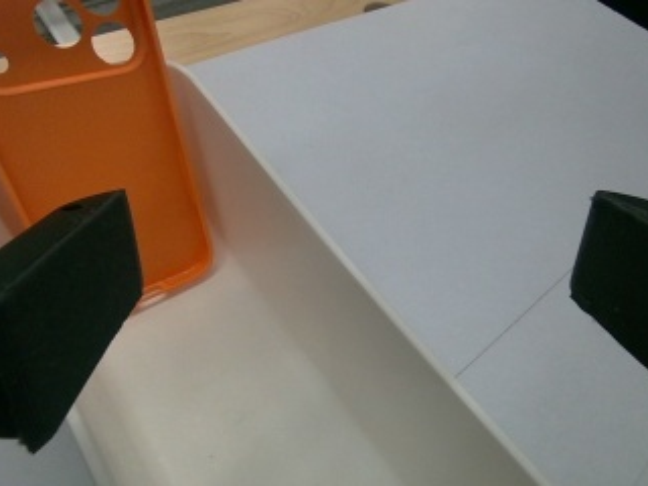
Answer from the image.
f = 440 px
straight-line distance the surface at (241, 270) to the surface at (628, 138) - 36 cm.
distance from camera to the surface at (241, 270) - 24 cm.
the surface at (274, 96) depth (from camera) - 34 cm.
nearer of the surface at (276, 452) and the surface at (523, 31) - The surface at (276, 452).
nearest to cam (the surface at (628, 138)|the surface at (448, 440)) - The surface at (448, 440).
